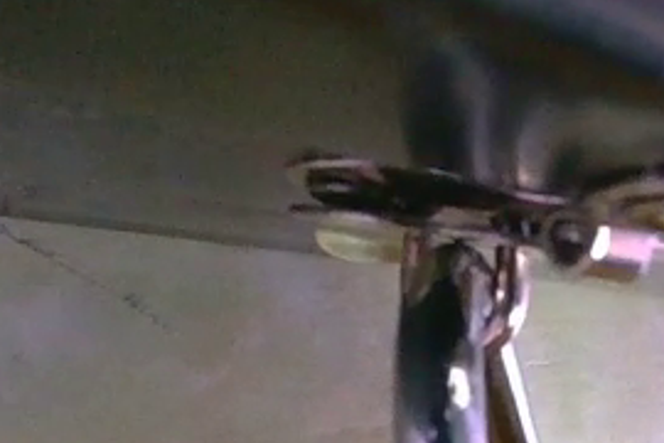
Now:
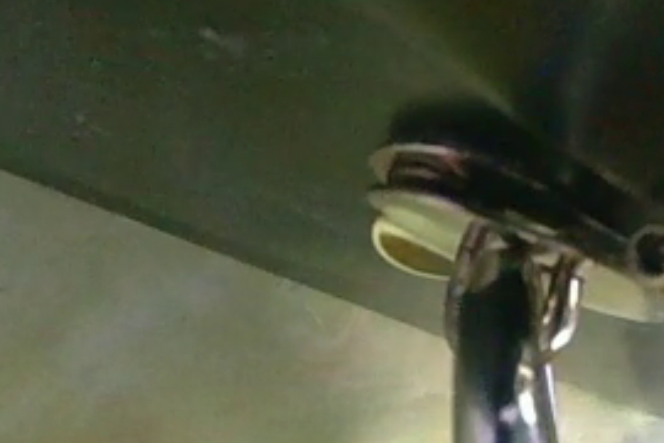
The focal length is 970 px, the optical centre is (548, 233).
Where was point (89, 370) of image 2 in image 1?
out of view
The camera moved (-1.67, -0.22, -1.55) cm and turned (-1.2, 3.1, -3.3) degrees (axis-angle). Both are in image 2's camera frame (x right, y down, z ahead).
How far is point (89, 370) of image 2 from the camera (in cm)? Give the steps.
In image 1: out of view, so can't triangulate
Depth by eye ≈ 9.7 cm
